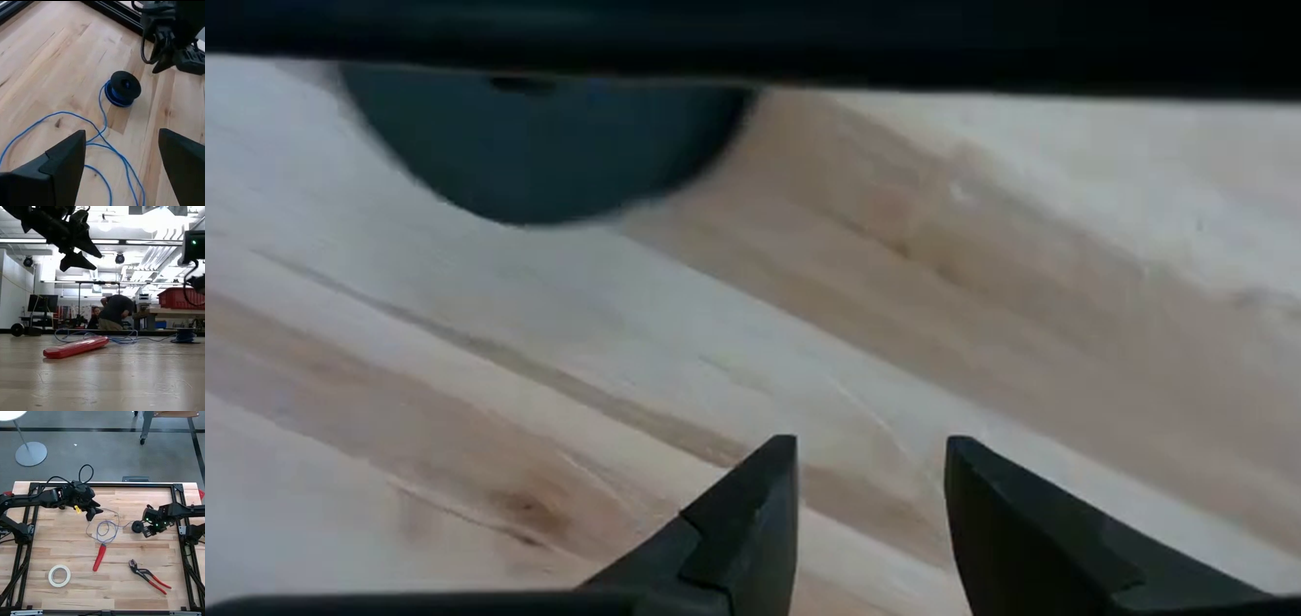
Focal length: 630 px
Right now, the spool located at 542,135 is 75 mm from the gripper tips.
